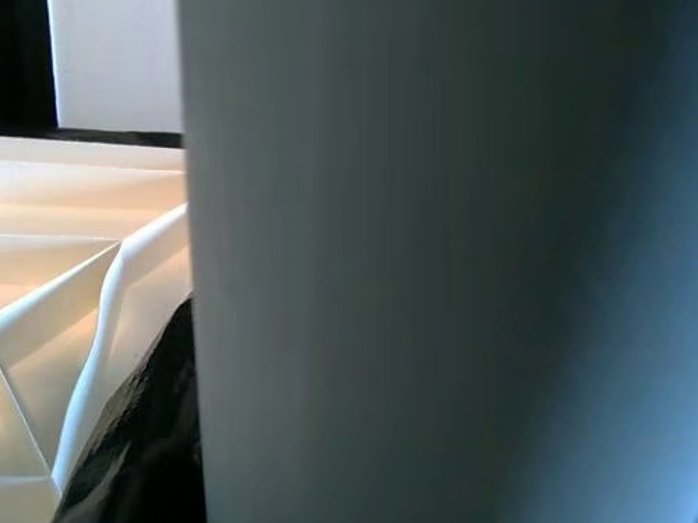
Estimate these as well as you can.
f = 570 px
Along the camera's viewing axis, the spot at pixel (598,161) is 47 mm out.
Along the camera's viewing axis, the spot at pixel (366,31) is 44 mm out.
Along the camera's viewing axis, the spot at pixel (651,430) is 59 mm out.
Along the camera's viewing axis, the spot at pixel (427,4) is 43 mm out.
Along the camera's viewing axis, the spot at pixel (688,225) is 50 mm out.
